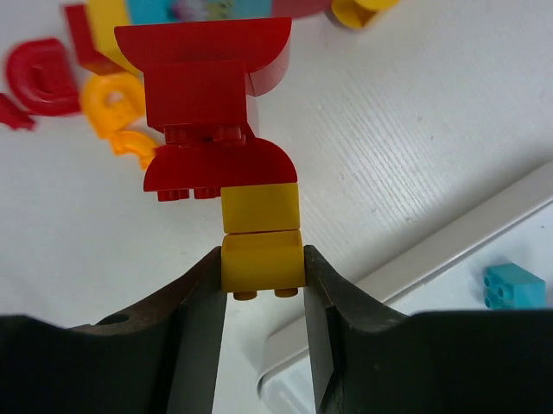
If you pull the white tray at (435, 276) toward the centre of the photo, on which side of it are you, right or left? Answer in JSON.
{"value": "left"}
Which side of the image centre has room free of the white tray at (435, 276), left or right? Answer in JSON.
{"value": "left"}
